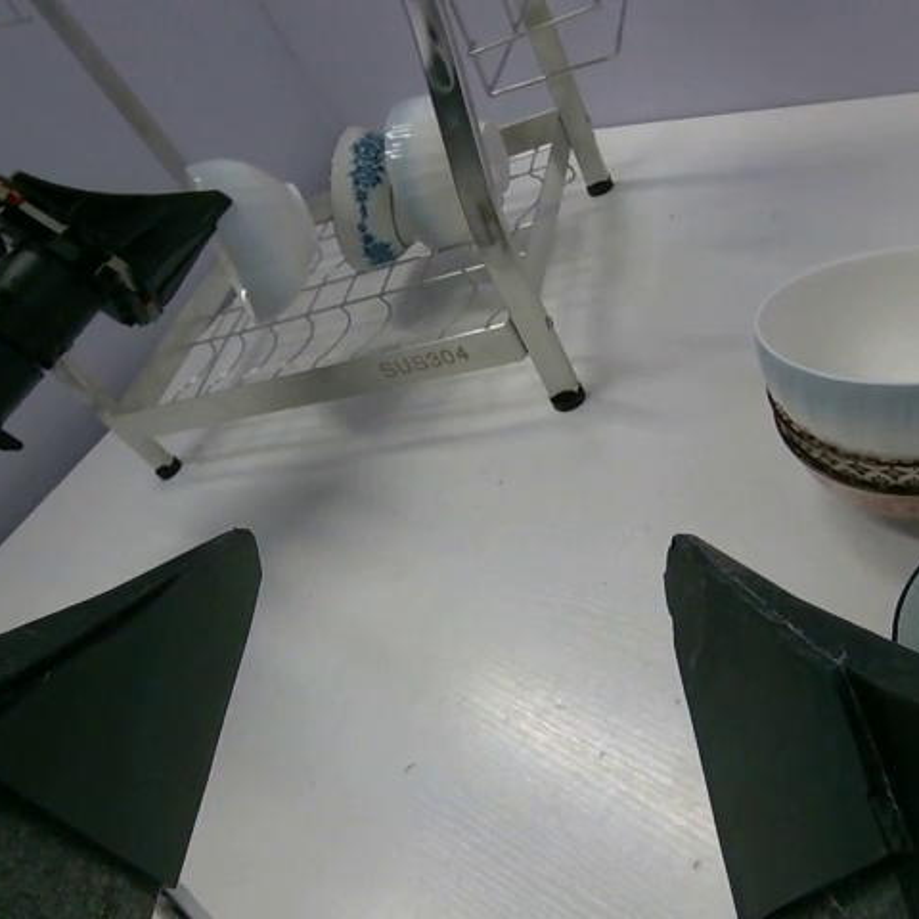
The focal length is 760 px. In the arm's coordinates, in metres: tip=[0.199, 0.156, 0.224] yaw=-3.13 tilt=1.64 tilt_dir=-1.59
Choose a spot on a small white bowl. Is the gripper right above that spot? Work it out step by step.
Small white bowl: pixel (267, 230)
Where the gripper would land: (721, 861)
Error right in the picture ≈ -0.193 m
Error up in the picture ≈ 0.374 m
Picture right, in the arm's axes = (cos(yaw), sin(yaw)) = (cos(-3.13), sin(-3.13)) = (-1.000, -0.012)
Picture up, in the arm's axes = (-sin(yaw), cos(yaw)) = (0.012, -1.000)
Move = error right × picture right + error up × picture up = -0.193 × (-1.000, -0.012) + 0.374 × (0.012, -1.000) = (0.197, -0.372) m
New position = tip + move = (0.199, 0.156) + (0.197, -0.372) = (0.396, -0.216) m
Length of the move = √(0.197² + (-0.372)²) = 0.421 m
Lined up (within 0.02 m)? 0.421 ≥ 0.02, so no
